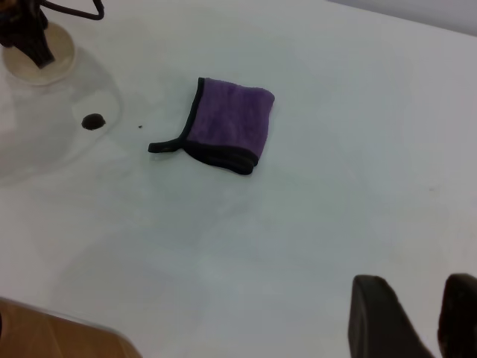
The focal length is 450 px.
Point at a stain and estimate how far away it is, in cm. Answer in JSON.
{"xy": [93, 121], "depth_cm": 57.6}
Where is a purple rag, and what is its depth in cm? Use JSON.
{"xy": [224, 134], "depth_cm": 56.4}
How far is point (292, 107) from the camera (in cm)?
61.4
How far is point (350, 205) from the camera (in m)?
0.539
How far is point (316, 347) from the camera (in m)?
0.450
